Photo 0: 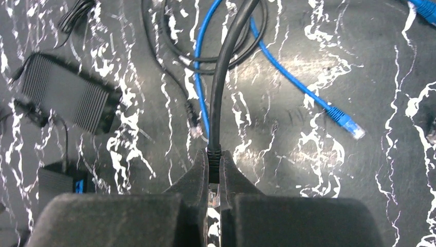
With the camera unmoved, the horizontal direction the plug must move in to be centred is left.
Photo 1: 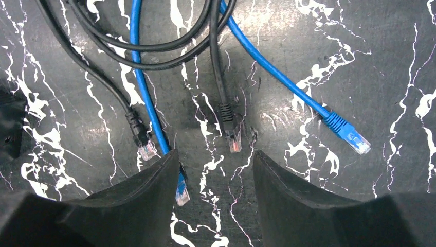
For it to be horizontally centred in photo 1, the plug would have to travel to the left.
